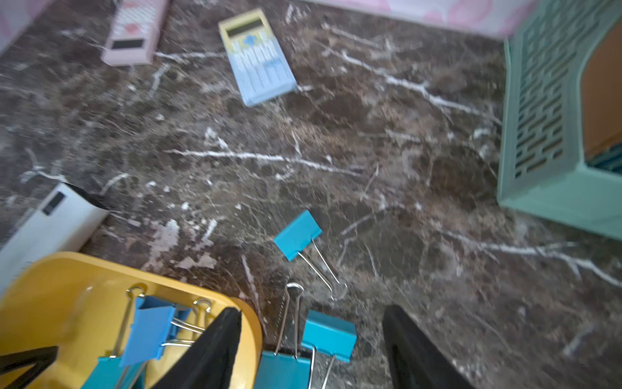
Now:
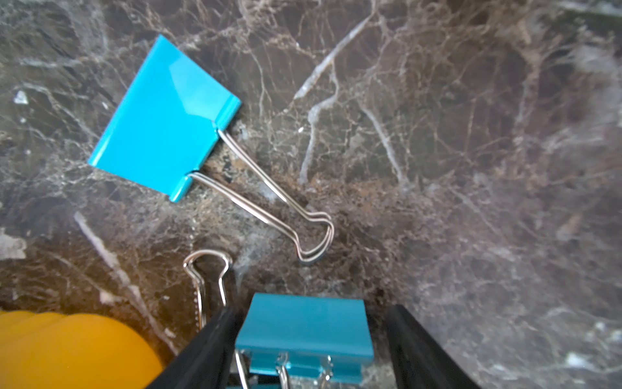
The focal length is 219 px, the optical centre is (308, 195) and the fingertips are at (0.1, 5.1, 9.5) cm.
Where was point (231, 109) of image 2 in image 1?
[318, 233]
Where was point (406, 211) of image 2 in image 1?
[377, 289]
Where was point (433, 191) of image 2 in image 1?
[388, 283]
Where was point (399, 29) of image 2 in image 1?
[380, 221]
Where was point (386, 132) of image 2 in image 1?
[372, 255]
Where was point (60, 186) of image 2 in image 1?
[240, 242]
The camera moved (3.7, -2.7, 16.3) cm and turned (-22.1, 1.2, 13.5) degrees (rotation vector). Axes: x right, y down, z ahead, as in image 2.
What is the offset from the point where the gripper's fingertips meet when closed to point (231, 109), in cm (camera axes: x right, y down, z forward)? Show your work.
Same point in image 1: (318, 233)
Lens distortion: small
Without the rotation = (318, 233) rotated by (22.1, -1.2, -13.5) degrees = (312, 145)
Parallax in x = 312 - 231 = 81 px
Pixels from centre = 312 - 308 = 4 px
Depth = (focal length * move right - pixels from centre * move ahead) / parallax = (219 * 3.7 - 4 * 16.3) / 81 = (810.3 - 65.2) / 81 = 745.1 / 81 = 9.2 cm
Right of the camera ~ -3.3 cm
Down from the camera ~ -3.4 cm
From the fingertips = (right, down, depth) - fingertips = (-3.3, -3.4, 9.2) - (0.1, 5.1, 9.5) = (-3.4, -8.5, -0.3) cm
Between the fingers? no
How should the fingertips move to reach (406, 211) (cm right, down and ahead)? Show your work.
Same point in image 1: (377, 289)
Lens distortion: small
Without the rotation = (377, 289) rotated by (22.1, -1.2, -13.5) degrees = (376, 183)
Parallax in x = 376 - 406 = -30 px
Pixels from centre = 376 - 308 = 68 px
Depth = (focal length * move right - pixels from centre * move ahead) / parallax = (219 * 3.7 - 68 * 16.3) / (-30) = (810.3 - 1108.4) / (-30) = -298.1 / (-30) = 9.9 cm
Right of the camera = (x - centre x) * depth / focal length = (406 - 308) * 9.9 / 219 = 4.4 cm
Down from the camera = (y - centre y) * depth / focal length = (211 - 195) * 9.9 / 219 = 0.7 cm
From the fingertips = (right, down, depth) - fingertips = (4.4, 0.7, 9.9) - (0.1, 5.1, 9.5) = (4.3, -4.4, 0.4) cm
Between the fingers? no
